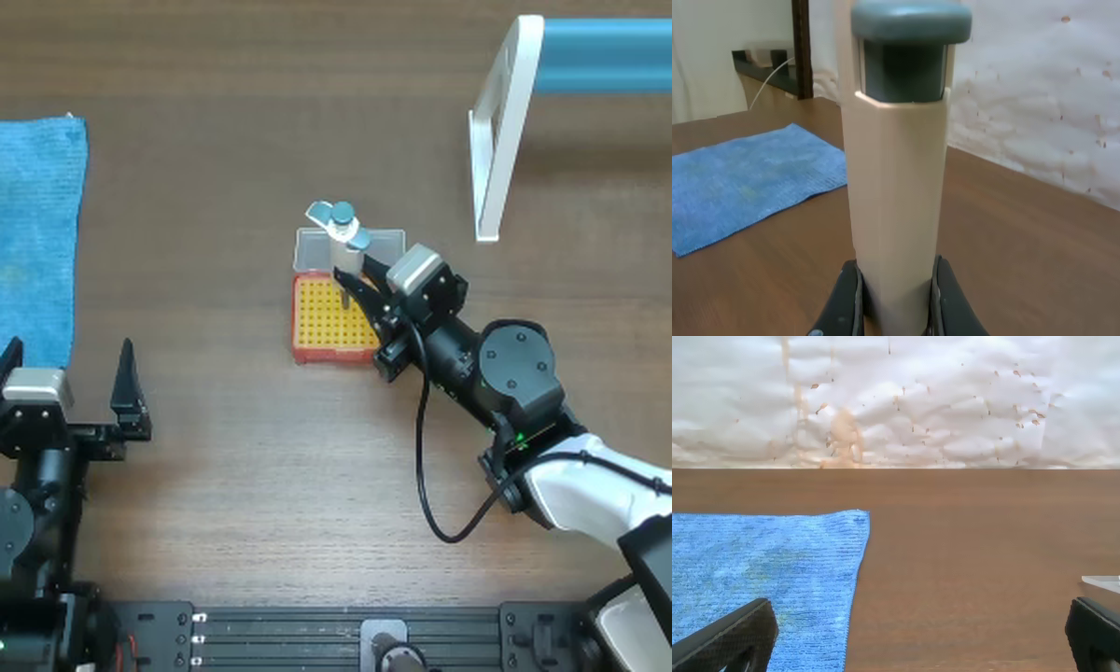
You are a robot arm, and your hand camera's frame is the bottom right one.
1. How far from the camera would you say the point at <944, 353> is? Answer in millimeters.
527 millimeters
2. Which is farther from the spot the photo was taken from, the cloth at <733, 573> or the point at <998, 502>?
The point at <998, 502>
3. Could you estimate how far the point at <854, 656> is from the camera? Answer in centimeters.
26.6 centimeters
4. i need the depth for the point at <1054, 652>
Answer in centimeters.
26.0 centimeters
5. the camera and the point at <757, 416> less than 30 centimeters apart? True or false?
False
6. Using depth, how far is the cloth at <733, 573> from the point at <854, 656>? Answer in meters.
0.186 meters
